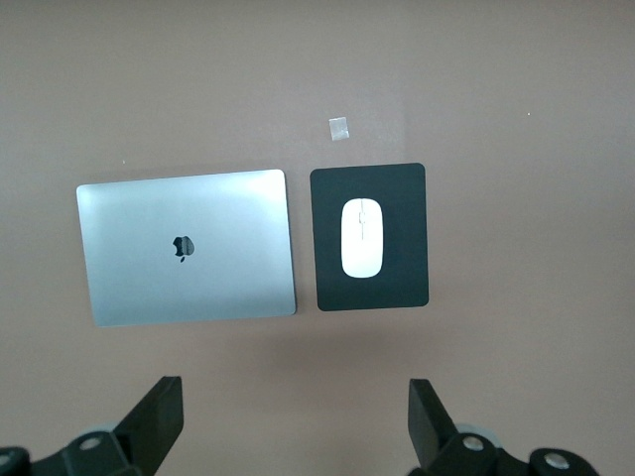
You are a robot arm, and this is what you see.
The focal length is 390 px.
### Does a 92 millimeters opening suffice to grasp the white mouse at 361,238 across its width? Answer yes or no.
yes

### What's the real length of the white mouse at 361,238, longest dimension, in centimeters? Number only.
11.5

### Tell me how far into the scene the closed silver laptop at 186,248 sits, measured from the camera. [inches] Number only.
21.8

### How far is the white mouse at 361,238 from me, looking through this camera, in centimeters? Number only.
55.4

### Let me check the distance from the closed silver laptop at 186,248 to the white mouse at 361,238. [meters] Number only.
0.254

